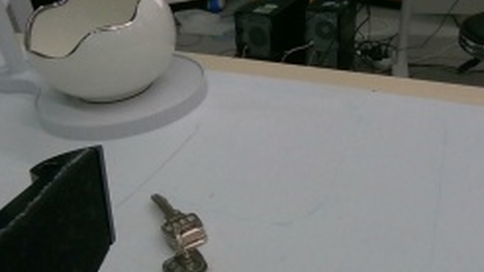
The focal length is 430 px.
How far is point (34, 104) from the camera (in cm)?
43.5
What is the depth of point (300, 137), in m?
0.354
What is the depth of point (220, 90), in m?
0.435
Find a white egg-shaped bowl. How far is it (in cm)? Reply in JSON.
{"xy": [100, 36], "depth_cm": 34.0}
